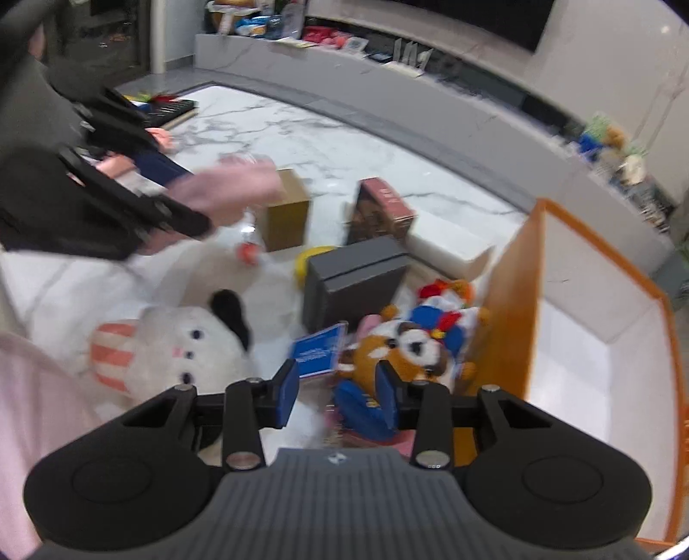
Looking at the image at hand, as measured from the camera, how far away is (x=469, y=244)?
10.53 inches

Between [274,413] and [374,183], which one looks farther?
[374,183]

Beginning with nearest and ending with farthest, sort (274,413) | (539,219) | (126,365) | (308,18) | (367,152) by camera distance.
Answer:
(274,413) < (126,365) < (539,219) < (367,152) < (308,18)

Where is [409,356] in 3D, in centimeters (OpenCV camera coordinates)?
(3.9, 3.7, 17.8)

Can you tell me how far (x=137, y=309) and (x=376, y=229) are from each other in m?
0.221

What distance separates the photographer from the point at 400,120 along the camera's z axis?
152.5 centimetres

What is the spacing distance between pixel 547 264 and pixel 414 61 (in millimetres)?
1641

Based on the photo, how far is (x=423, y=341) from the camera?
7.21 inches

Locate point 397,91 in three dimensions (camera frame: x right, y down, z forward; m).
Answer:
(0.293, -1.029, 1.421)

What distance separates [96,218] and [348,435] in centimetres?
18.4

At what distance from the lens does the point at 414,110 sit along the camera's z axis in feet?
4.741

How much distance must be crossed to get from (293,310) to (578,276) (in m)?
0.314

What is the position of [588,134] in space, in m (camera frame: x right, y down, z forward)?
(1.281, -0.812, 1.149)

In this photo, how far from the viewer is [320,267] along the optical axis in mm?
211

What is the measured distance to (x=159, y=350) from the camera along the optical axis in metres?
0.160

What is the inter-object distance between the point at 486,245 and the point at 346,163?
0.846 feet

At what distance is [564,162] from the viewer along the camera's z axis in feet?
3.848

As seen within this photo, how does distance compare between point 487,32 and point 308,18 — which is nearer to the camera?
point 487,32

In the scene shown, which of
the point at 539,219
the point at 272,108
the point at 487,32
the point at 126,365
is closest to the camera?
the point at 126,365

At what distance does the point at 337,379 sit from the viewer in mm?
197

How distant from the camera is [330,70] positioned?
4.966ft

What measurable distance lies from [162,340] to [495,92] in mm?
1879

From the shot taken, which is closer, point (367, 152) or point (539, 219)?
point (539, 219)
